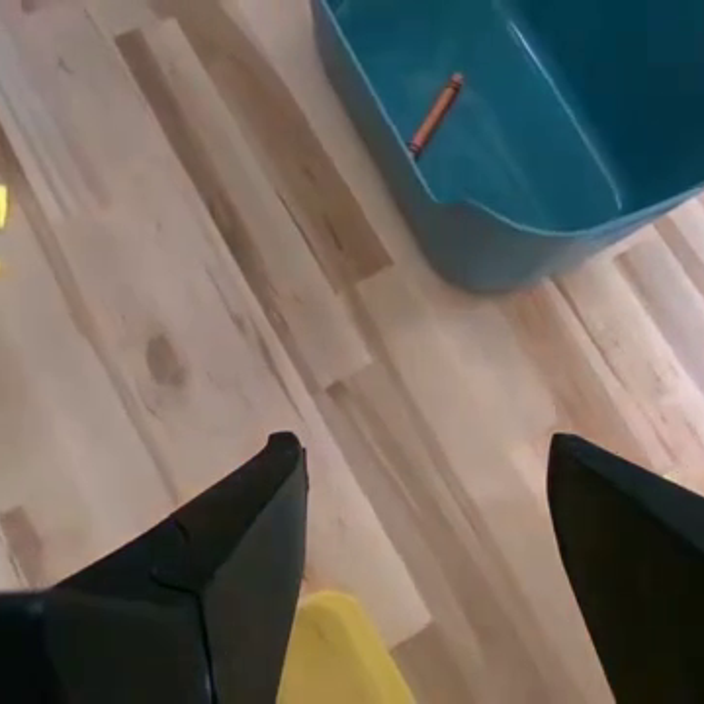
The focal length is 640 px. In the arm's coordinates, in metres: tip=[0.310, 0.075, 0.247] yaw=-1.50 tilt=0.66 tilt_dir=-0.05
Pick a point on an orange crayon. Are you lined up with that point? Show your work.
Orange crayon: pixel (450, 90)
Spot straight below the gripper: (352, 519)
Offset right in the image: about 0.064 m
Offset up in the image: about 0.289 m
Image right, in the arm's axes = (cos(yaw), sin(yaw)) = (cos(-1.50), sin(-1.50)) = (0.071, -0.997)
Image up, in the arm's axes = (-sin(yaw), cos(yaw)) = (0.997, 0.071)
Move = offset right * image right + offset up * image up = 0.064 * (0.071, -0.997) + 0.289 * (0.997, 0.071) = (0.293, -0.043) m
Goal = tip + move = (0.310, 0.075) + (0.293, -0.043) = (0.603, 0.032) m
Distance to move = sqrt(0.293^2 + (-0.043)^2) = 0.296 m
Lined up (within 0.02 m)? 0.296 >= 0.02, so no
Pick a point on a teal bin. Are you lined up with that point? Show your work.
Teal bin: pixel (611, 114)
Spot straight below the gripper: (352, 519)
Offset right in the image: about 0.170 m
Offset up in the image: about 0.268 m
Image right, in the arm's axes = (cos(yaw), sin(yaw)) = (cos(-1.50), sin(-1.50)) = (0.071, -0.997)
Image up, in the arm's axes = (-sin(yaw), cos(yaw)) = (0.997, 0.071)
Move = offset right * image right + offset up * image up = 0.170 * (0.071, -0.997) + 0.268 * (0.997, 0.071) = (0.279, -0.150) m
Goal = tip + move = (0.310, 0.075) + (0.279, -0.150) = (0.589, -0.075) m
Distance to move = sqrt(0.279^2 + (-0.150)^2) = 0.317 m
Lined up (within 0.02 m)? 0.317 >= 0.02, so no
